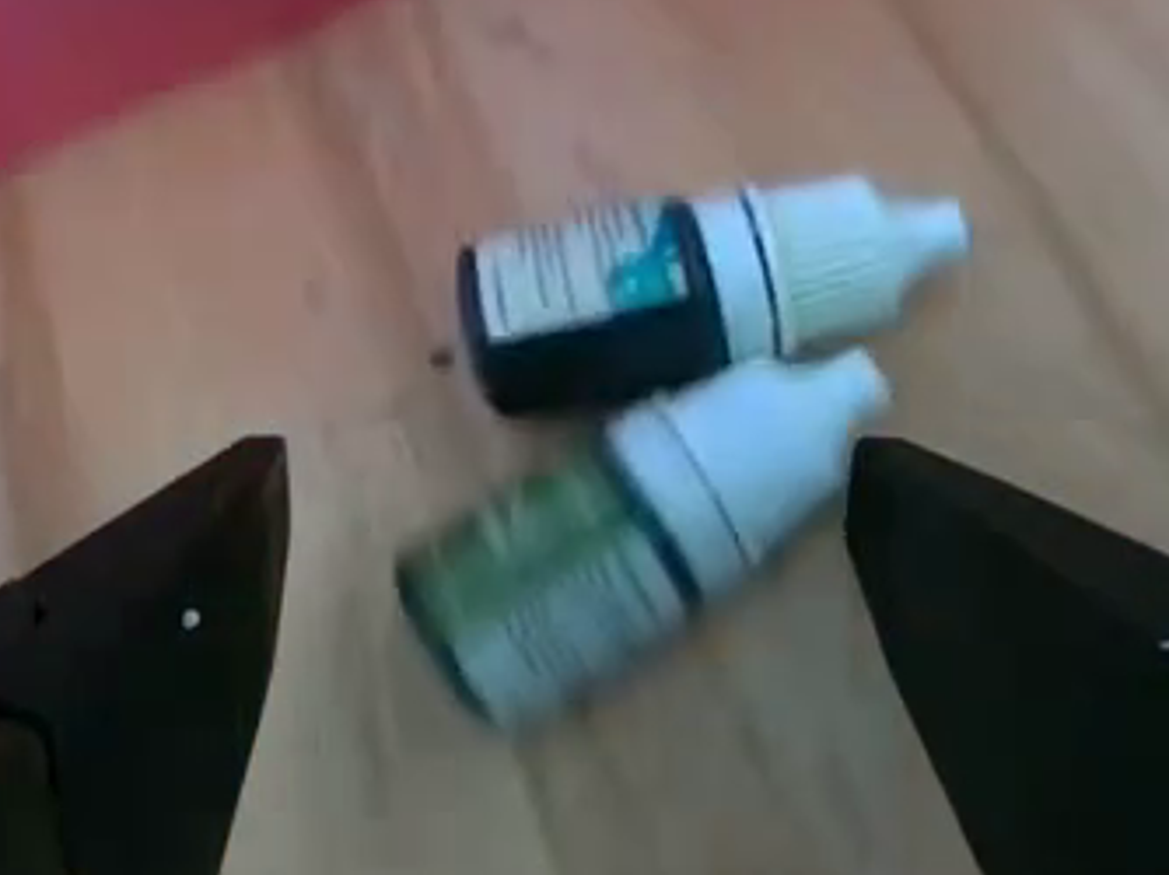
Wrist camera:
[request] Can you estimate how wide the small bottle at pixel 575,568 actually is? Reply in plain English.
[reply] Measured across, the small bottle at pixel 575,568 comes to 0.7 inches.
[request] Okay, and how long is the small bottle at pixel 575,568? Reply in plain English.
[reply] The span of the small bottle at pixel 575,568 along its longest direction is 1.9 inches.
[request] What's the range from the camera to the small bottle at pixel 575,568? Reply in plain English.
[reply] Along the camera's viewing axis, the small bottle at pixel 575,568 is 3.9 inches out.
